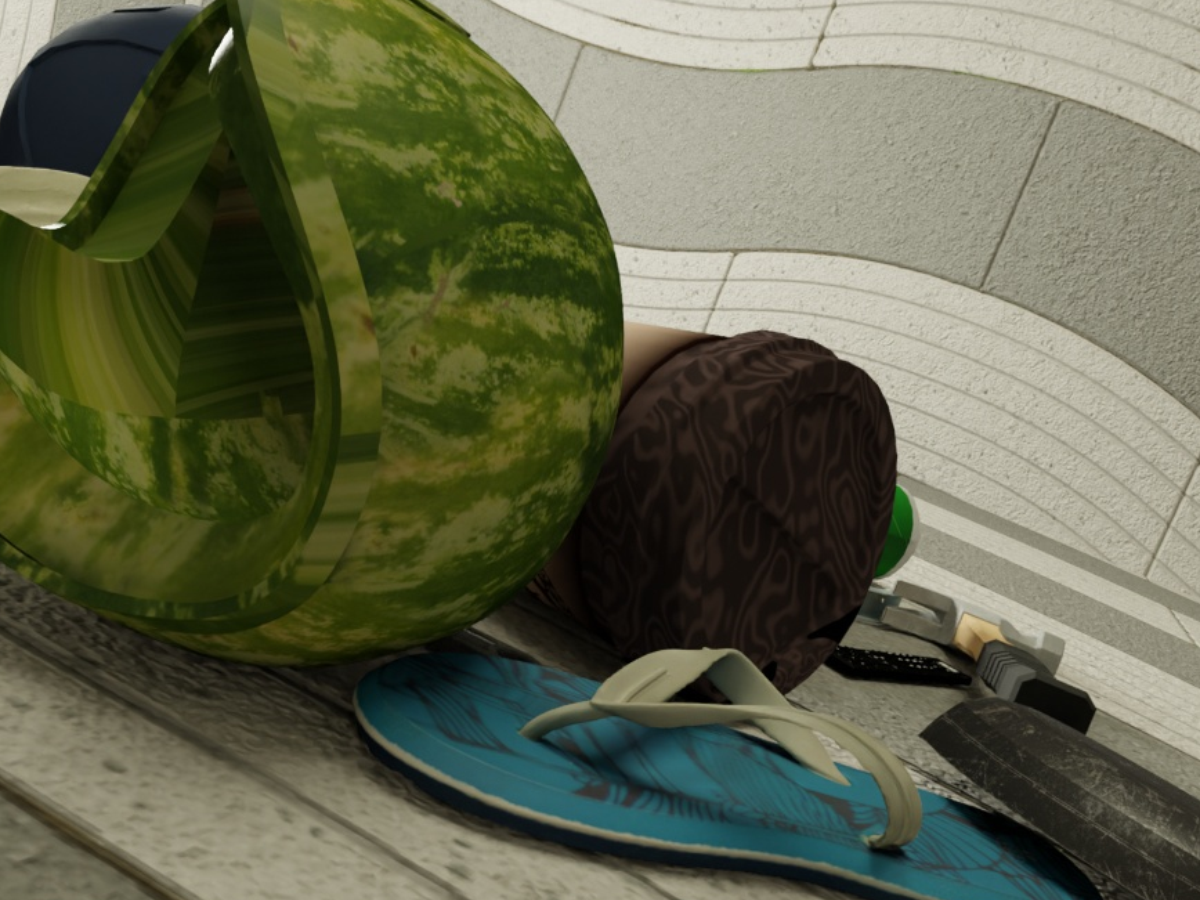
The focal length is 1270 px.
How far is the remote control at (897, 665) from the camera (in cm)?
79.1
